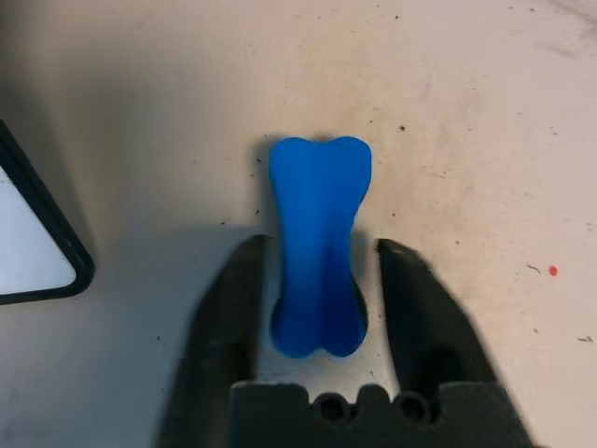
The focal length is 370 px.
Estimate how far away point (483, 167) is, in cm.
13.3
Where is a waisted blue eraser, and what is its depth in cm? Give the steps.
Position in the image: (319, 177)
Endpoints: (320, 141), (320, 349)
Apparent size = 349 - 141 = 208 px
True size ≈ 7.0 cm
Distance from the camera = focal length · true size / apparent size = 370 · 7.0 / 208 = 12.5 cm
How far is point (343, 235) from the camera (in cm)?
11.5
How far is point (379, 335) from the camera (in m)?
0.134
